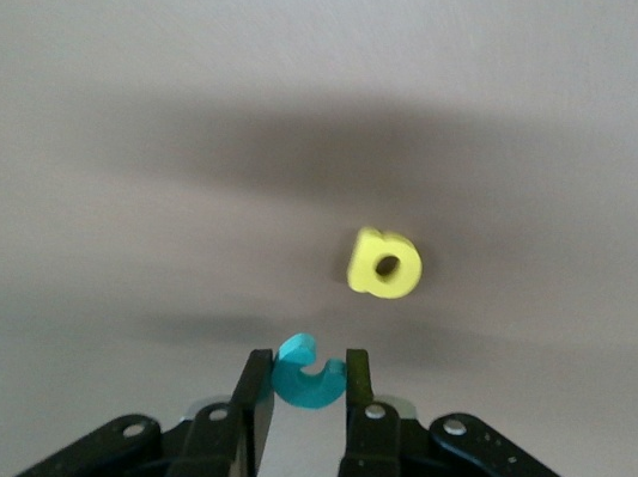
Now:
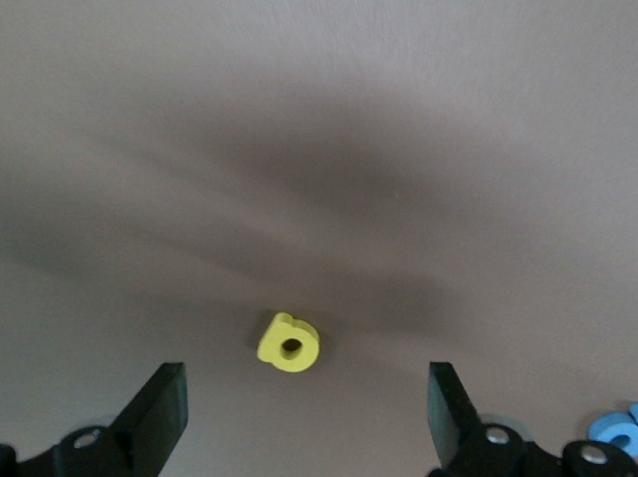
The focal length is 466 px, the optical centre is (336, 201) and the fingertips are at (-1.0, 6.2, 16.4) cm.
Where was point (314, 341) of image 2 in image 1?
[413, 253]
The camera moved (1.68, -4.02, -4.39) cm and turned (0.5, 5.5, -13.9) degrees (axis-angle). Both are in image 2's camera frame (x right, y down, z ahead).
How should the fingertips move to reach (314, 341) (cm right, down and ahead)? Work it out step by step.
In image 1: (413, 253)
Lens distortion: small
Corrected for the turn = (413, 253) rotated by (-0.5, -5.5, 13.9) degrees = (353, 268)
Disparity in y = 268 - 341 = -73 px
Pixels from centre = 268 - 201 = 67 px
Depth = (focal length * move down - pixels from centre * move ahead) / disparity = (466 * (-4.02) - 67 * (-4.39)) / (-73) = (-1873.32 - (-294.13)) / (-73) = -1579.19 / (-73) = 21.6 cm
Right of the camera = (x - centre x) * depth / focal length = (314 - 336) * 21.6 / 466 = -1.0 cm
Down from the camera = (y - centre y) * depth / focal length = (341 - 201) * 21.6 / 466 = 6.5 cm
From the fingertips = (right, down, depth) - fingertips = (-1.0, 6.5, 21.6) - (-1.0, 6.2, 16.4) = (0.0, 0.3, 5.2) cm
Would the fingertips close on that exact spot? no
